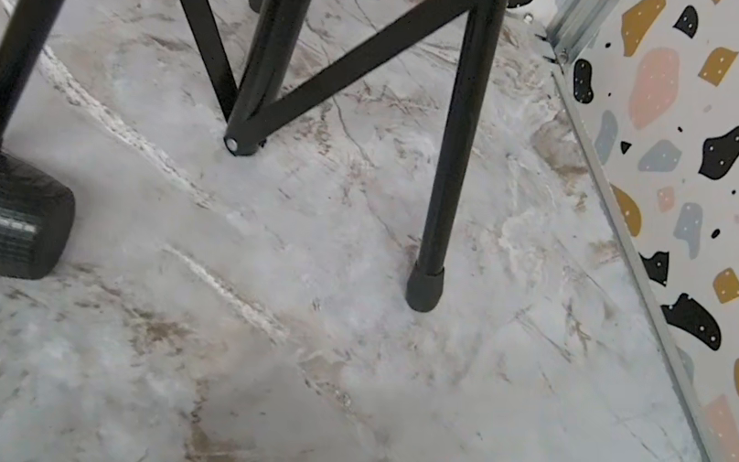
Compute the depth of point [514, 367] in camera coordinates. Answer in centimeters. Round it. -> 33 cm.
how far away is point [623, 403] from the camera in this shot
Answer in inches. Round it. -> 14 in.
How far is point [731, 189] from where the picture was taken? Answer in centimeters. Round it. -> 44 cm.
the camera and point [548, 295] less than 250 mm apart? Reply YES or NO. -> NO.
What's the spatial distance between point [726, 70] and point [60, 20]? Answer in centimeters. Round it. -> 45 cm.
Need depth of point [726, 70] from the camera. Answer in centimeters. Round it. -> 46 cm.
